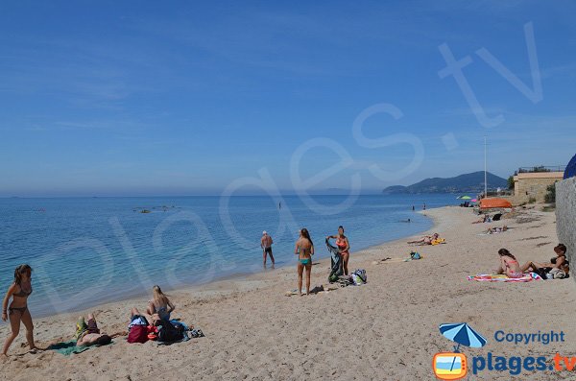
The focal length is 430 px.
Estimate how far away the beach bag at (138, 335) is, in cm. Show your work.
Opposite edges: (127, 334), (147, 334)
Real span ≈ 35.3 cm
Span in the image = 147 - 127 = 20 px
Depth = focal length * real span / span in the image = 430 * 35.3 / 20 = 758.9 cm
